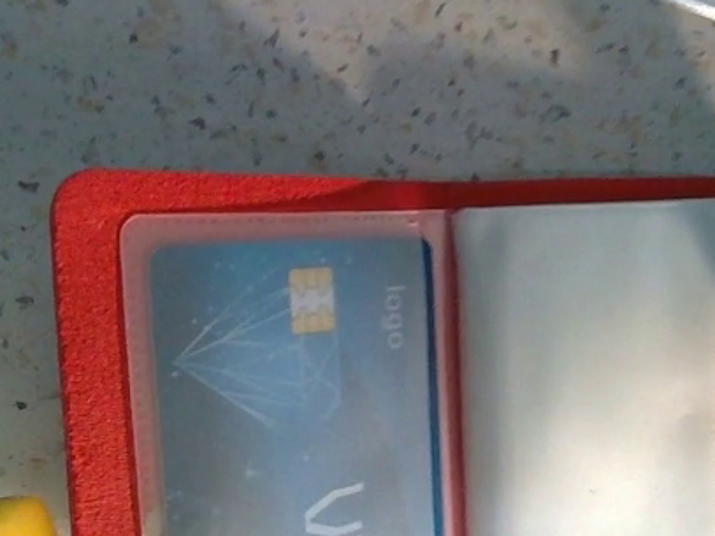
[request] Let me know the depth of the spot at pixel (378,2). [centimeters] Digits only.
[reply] 13.6
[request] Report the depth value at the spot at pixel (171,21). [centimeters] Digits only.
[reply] 12.6
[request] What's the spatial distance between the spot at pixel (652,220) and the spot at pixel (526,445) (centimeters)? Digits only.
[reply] 5.6
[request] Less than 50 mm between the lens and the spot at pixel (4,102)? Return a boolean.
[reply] false
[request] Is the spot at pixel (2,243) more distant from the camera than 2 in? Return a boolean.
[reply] true
